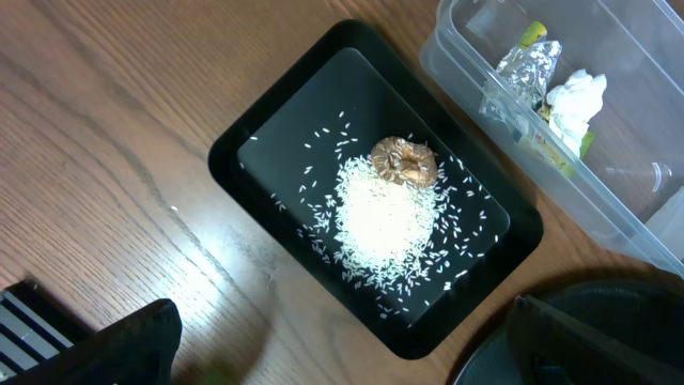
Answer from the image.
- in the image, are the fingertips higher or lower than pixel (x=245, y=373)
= higher
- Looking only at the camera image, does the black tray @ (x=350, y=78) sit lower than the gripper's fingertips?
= no
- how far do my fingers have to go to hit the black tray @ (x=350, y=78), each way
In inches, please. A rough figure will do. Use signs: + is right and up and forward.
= 0, 1, 11
